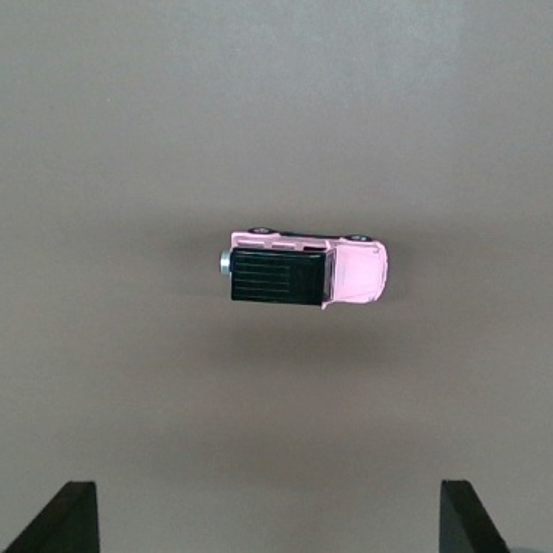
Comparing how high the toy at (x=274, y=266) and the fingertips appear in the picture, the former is higher.
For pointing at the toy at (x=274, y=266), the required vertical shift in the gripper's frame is up.
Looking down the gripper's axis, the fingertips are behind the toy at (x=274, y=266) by 253 millimeters.
